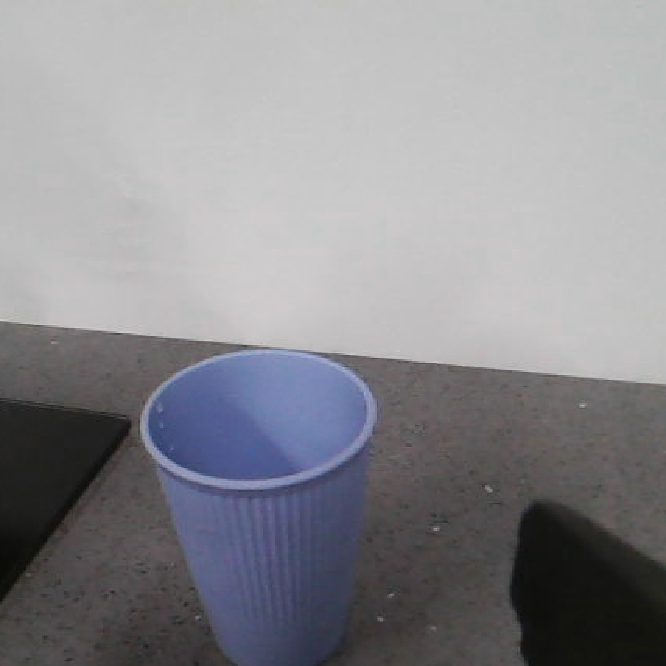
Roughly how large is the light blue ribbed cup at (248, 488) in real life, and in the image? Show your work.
True span ≈ 12.1 cm
Endpoints: (227, 656), (267, 350)
Span in pixels = √((267 − 227)² + (656 − 350)²) = 309 px
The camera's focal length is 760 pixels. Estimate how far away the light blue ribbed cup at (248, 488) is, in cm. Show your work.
Distance = focal length × true span ÷ span in pixels = 760 × 12.1 ÷ 309 = 29.8 cm
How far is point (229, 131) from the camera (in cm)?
45.7
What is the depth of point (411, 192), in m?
0.440
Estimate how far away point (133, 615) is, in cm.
33.0
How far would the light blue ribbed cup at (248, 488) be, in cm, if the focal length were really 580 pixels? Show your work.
Distance = focal length × true span ÷ span in pixels = 580 × 12.1 ÷ 309 = 22.7 cm
